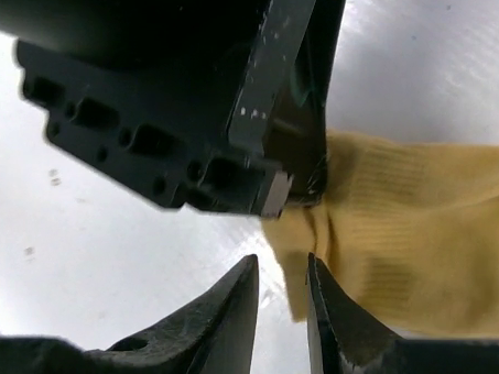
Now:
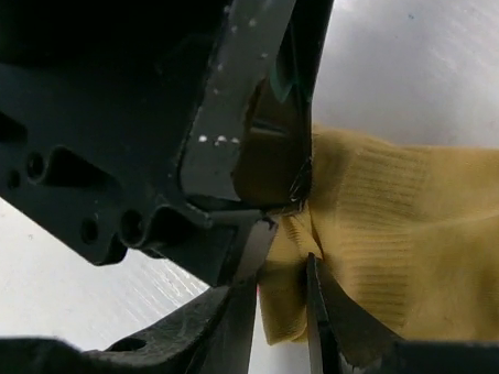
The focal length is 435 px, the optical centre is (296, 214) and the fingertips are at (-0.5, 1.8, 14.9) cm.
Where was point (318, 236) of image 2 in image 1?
[332, 225]
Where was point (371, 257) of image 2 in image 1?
[379, 242]
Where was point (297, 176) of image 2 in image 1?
[315, 171]
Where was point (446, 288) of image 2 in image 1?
[445, 267]
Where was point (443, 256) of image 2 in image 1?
[441, 239]
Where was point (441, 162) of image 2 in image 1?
[437, 156]
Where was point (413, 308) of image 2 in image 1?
[416, 286]
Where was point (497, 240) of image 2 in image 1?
[487, 223]
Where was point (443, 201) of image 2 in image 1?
[439, 190]
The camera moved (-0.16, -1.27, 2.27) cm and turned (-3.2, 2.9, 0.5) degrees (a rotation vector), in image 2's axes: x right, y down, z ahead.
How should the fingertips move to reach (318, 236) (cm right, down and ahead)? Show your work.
In image 1: (332, 225)
Lens distortion: small
Without the rotation = (332, 225) rotated by (3.2, -2.9, -0.5) degrees = (310, 200)
Disparity in y = 200 − 236 = -36 px
Pixels from centre = 200 − 214 = -14 px
Depth = (focal length × move down − pixels from centre × move ahead) ÷ disparity = (435 × (-1.27) − (-14) × 2.27) ÷ (-36) = (-552.45 − (-31.78)) ÷ (-36) = -520.67 ÷ (-36) = 14.5 cm
Right of the camera = (x − centre x) × depth ÷ focal length = (318 − 296) × 14.5 ÷ 435 = 0.7 cm
Down from the camera = (y − centre y) × depth ÷ focal length = (236 − 214) × 14.5 ÷ 435 = 0.7 cm
Offset = (right, down, depth) − fingertips = (0.7, 0.7, 14.5) − (-0.5, 1.8, 14.9) = (1.2, -1.1, -0.4) cm
Between the fingers? maybe
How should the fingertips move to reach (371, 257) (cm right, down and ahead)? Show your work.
In image 1: (379, 242)
Lens distortion: small
Without the rotation = (379, 242) rotated by (3.2, -2.9, -0.5) degrees = (356, 217)
Disparity in y = 217 − 257 = -40 px
Pixels from centre = 217 − 214 = 3 px
Depth = (focal length × move down − pixels from centre × move ahead) ÷ disparity = (435 × (-1.27) − 3 × 2.27) ÷ (-40) = (-552.45 − 6.81) ÷ (-40) = -559.26 ÷ (-40) = 14.0 cm
Right of the camera = (x − centre x) × depth ÷ focal length = (371 − 296) × 14.0 ÷ 435 = 2.4 cm
Down from the camera = (y − centre y) × depth ÷ focal length = (257 − 214) × 14.0 ÷ 435 = 1.4 cm
Offset = (right, down, depth) − fingertips = (2.4, 1.4, 14.0) − (-0.5, 1.8, 14.9) = (2.9, -0.4, -0.9) cm
Between the fingers? maybe
